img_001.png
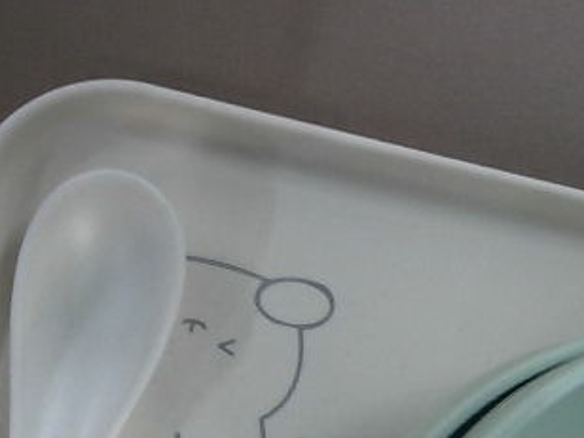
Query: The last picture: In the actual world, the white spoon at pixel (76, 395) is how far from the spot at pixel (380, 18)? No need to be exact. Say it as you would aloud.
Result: Twelve centimetres
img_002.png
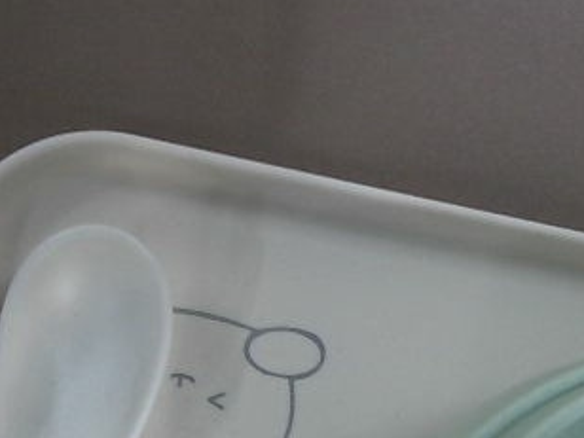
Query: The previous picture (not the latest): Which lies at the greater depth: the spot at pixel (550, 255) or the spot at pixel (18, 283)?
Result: The spot at pixel (550, 255)
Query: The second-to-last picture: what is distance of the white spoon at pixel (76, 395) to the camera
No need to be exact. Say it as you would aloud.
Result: Twenty centimetres
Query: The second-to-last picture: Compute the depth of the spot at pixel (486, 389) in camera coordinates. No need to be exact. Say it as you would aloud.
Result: Twenty-one centimetres
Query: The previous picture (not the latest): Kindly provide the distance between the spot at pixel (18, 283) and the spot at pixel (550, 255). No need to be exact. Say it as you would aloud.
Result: Thirteen centimetres
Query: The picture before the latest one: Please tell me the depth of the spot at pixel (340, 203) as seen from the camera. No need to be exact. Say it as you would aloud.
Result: Twenty-two centimetres
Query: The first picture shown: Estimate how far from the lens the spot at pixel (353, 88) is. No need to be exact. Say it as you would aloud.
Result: Twenty-two centimetres
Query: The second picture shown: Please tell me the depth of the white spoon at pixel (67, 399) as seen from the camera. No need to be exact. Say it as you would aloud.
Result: Nineteen centimetres
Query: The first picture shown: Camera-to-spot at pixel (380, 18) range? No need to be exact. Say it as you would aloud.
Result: Twenty-two centimetres
